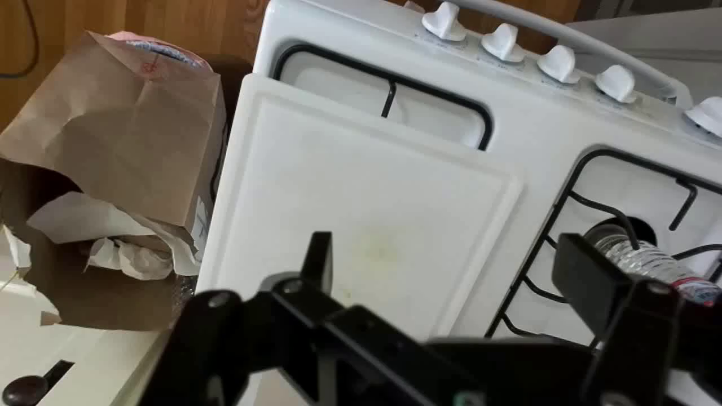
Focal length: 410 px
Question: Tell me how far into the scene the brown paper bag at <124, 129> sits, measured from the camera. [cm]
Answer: Maybe 55.3 cm.

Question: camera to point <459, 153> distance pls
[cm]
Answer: Approximately 40.1 cm.

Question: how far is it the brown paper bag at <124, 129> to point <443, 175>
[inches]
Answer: Looks like 16.9 in.

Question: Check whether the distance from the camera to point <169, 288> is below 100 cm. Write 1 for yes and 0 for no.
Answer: 1

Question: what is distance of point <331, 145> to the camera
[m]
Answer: 0.393 m or so.

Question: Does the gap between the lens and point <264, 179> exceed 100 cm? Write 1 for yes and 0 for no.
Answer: 0

